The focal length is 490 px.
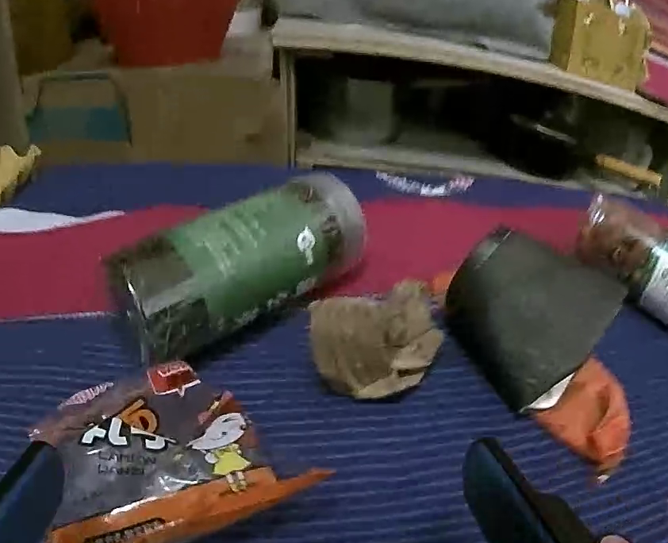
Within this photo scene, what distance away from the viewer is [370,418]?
0.20m

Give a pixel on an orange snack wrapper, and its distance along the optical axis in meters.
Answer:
(165, 471), 0.123 meters

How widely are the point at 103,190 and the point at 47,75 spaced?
373mm

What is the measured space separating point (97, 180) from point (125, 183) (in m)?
0.02

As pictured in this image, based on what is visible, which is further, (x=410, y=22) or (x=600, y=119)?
(x=600, y=119)

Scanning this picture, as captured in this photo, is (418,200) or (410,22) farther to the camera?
(410,22)

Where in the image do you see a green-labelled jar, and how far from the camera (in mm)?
(243,271), 209 mm

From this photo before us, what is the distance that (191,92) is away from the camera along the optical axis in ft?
1.82

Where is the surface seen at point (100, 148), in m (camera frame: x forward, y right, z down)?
(0.575, -0.298, -0.166)

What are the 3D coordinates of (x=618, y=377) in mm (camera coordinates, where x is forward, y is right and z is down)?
(236, 161, 54)

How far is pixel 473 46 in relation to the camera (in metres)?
0.72

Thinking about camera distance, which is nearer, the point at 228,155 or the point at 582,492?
the point at 582,492

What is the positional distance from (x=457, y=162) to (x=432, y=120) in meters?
0.18

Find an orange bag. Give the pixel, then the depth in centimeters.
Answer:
(593, 417), 20.4 centimeters

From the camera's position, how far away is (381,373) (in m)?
0.20

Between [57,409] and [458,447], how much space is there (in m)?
0.17

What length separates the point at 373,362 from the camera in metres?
0.20

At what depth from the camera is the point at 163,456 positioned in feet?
0.42

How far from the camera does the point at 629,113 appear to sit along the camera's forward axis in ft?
2.53

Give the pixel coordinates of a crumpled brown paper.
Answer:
(370, 343)

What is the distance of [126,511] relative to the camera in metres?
0.11
